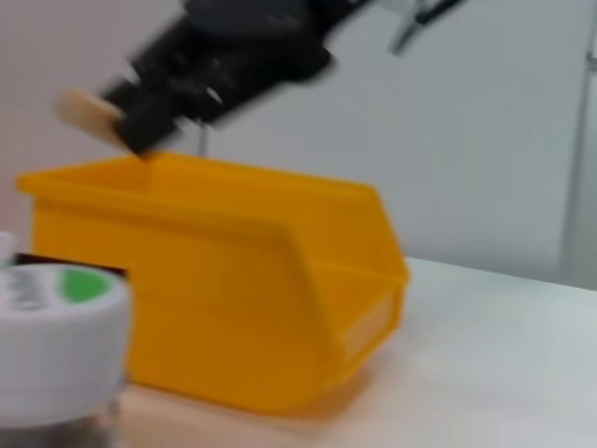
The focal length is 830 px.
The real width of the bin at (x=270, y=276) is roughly 228 mm.
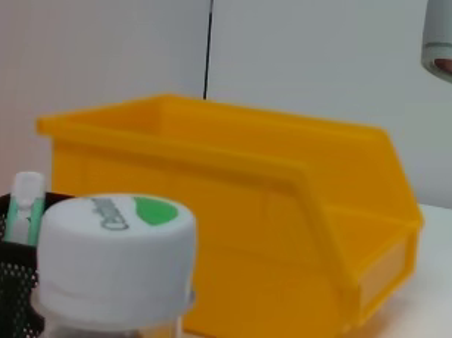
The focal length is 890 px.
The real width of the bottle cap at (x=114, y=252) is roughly 31 mm.
